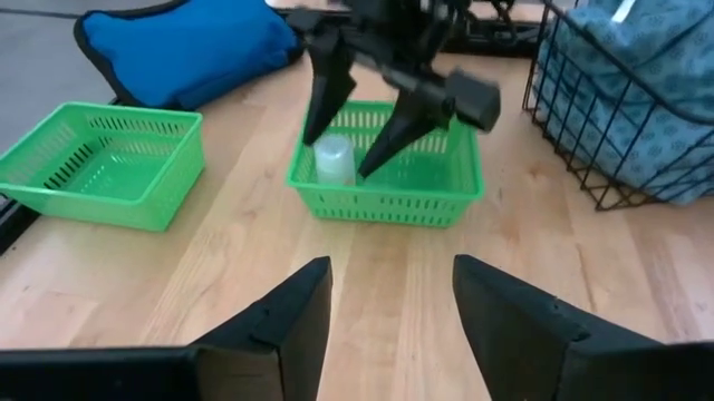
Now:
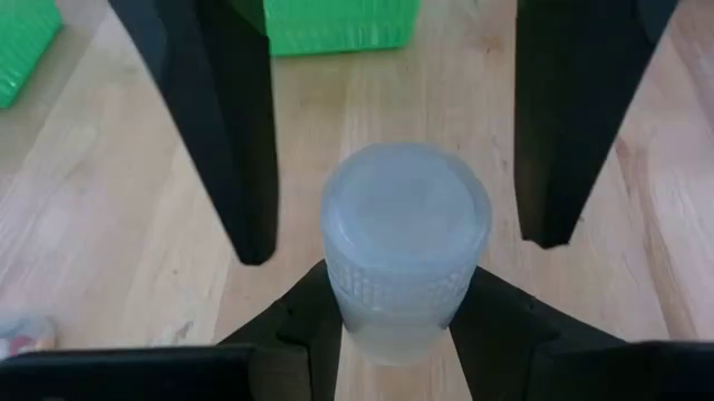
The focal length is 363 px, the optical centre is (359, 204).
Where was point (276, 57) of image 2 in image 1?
[357, 220]
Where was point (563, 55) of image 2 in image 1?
moved
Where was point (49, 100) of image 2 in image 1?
[191, 229]
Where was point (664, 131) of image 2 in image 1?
[633, 320]
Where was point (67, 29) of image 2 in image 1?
[208, 171]
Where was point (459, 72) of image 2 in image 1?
[488, 252]
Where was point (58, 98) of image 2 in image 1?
[198, 228]
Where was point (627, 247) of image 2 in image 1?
out of view
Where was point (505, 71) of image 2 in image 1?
[522, 256]
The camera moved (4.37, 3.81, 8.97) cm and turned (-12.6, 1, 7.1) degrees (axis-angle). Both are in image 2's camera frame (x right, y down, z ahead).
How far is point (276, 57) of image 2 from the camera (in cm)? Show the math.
In image 1: (357, 220)
Lens distortion: small
With the camera's turn undone = (357, 220) rotated by (12.6, -1, -7.1) degrees = (348, 140)
Disparity in y = 140 - 57 = 83 px
Pixels from centre = 140 - 204 = -64 px
Depth = (focal length * move down - pixels from centre * move ahead) / disparity = (363 * 3.81 - (-64) * 8.97) / 83 = (1383.03 - (-574.08)) / 83 = 1957.11 / 83 = 23.6 cm
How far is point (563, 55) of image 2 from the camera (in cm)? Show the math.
In image 1: it moved, so can't triangulate
Depth: about 5.7 cm
